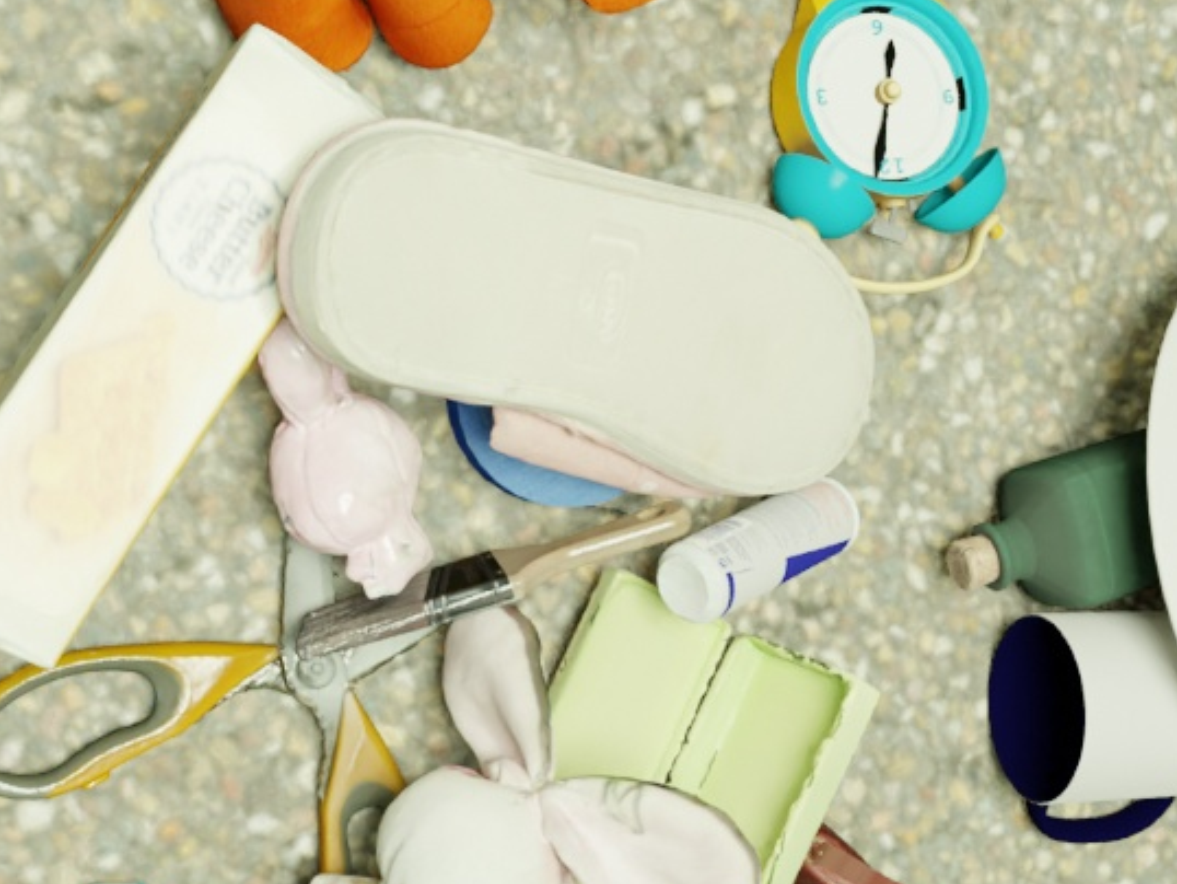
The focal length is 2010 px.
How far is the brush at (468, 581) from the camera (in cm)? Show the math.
Edges: (295, 639), (690, 516)
Actual span parallel to the image plane: about 15.0 cm
Apparent span = sqrt((690 - 295)^2 + (639 - 516)^2) = 414 px
Depth = focal length * actual span / apparent span = 2010 * 15.0 / 414 = 72.8 cm
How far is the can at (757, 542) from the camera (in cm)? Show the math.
Edges: (662, 598), (856, 502)
Actual span parallel to the image plane: about 8.3 cm
Apparent span = sqrt((856 - 662)^2 + (598 - 502)^2) = 216 px
Depth = focal length * actual span / apparent span = 2010 * 8.3 / 216 = 77.2 cm
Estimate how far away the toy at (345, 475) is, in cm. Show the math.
Edges: (283, 320), (395, 592)
Actual span parallel to the image plane: about 10.3 cm
Apparent span = sqrt((395 - 283)^2 + (592 - 320)^2) = 294 px
Depth = focal length * actual span / apparent span = 2010 * 10.3 / 294 = 70.4 cm
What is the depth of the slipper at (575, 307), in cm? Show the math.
Edges: (286, 202), (872, 393)
Actual span parallel to the image plane: about 21.8 cm
Apparent span = sqrt((872 - 286)^2 + (393 - 202)^2) = 616 px
Depth = focal length * actual span / apparent span = 2010 * 21.8 / 616 = 71.1 cm
